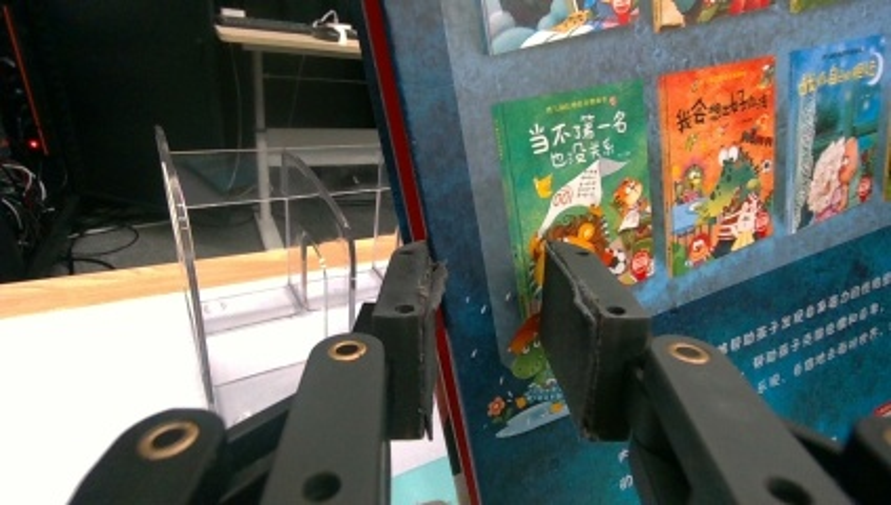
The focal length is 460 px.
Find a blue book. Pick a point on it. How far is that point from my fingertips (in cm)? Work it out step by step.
Where the fingertips would meet: at (484, 282), depth ≈ 11.4 cm
Blue book: at (835, 137), depth ≈ 14.8 cm
Forward = object depth - fingertip depth = 14.8 - 11.4 = 3.4 cm
Right of the fingertips ≈ 11.8 cm
Down from the fingertips ≈ -4.5 cm
Straight-line distance = √(forward² + right² + down²) = √(3.4² + 11.8² + (-4.5)²) = 13.1 cm
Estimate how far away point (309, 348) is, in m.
0.379
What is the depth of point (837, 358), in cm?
17.2
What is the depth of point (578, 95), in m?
0.099
